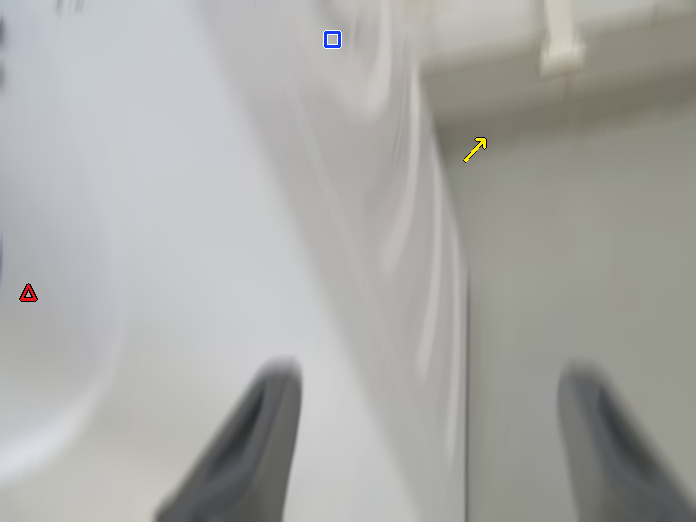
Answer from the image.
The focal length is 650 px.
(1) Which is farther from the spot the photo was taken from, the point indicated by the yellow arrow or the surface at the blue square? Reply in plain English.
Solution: The point indicated by the yellow arrow is more distant.
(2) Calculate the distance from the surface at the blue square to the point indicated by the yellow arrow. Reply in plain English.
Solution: Best guess: 75.8 cm.
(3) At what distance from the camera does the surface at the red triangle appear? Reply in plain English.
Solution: Close to 34.5 cm.
